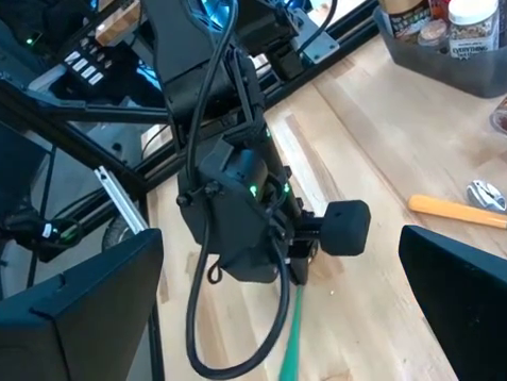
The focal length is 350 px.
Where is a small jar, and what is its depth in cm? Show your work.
Position in the image: (482, 17)
Endpoints: (451, 28), (499, 28)
Apparent size = 499 − 451 = 48 px
Physical size ≈ 4.9 cm
Distance from the camera = focal length × physical size / apparent size = 350 × 4.9 / 48 = 35.7 cm
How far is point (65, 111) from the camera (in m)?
0.520
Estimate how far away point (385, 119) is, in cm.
48.3
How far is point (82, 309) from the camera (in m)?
0.065
